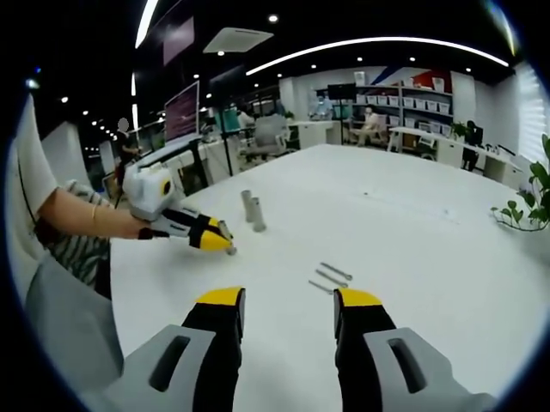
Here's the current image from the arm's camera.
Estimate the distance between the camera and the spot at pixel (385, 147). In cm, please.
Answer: 355.9
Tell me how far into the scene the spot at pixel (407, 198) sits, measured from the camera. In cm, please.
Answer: 38.6
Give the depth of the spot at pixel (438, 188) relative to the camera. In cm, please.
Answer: 41.9
